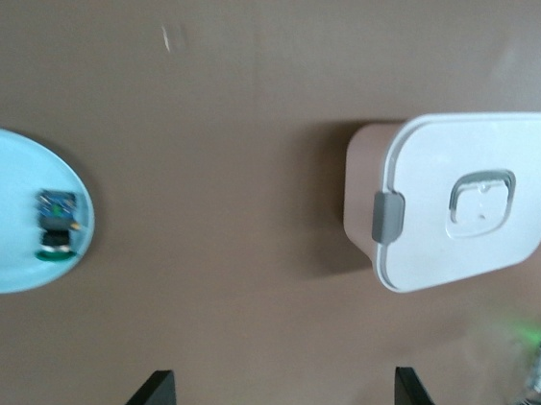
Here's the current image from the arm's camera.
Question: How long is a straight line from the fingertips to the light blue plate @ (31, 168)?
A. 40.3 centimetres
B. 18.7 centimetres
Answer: A.

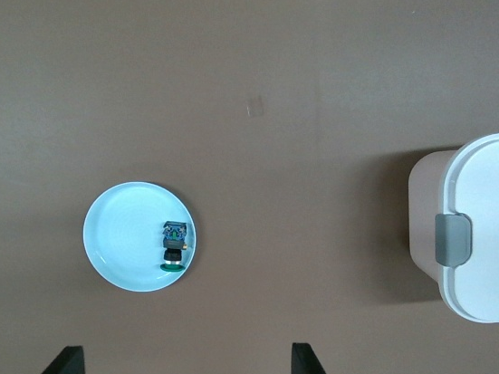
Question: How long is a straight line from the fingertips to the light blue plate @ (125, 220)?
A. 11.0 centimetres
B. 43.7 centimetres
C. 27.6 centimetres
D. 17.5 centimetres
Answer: B.

